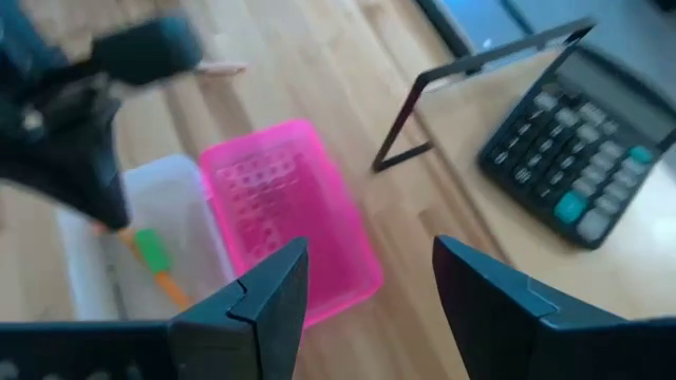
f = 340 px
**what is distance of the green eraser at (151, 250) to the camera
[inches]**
13.9 inches.

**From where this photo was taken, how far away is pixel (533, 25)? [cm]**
190.1 centimeters.

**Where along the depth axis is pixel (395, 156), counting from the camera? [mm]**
445 millimeters.

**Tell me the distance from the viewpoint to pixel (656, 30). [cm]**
204.8 centimeters.

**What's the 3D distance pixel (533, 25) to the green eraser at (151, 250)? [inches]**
87.7 inches.

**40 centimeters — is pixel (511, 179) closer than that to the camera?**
Yep.

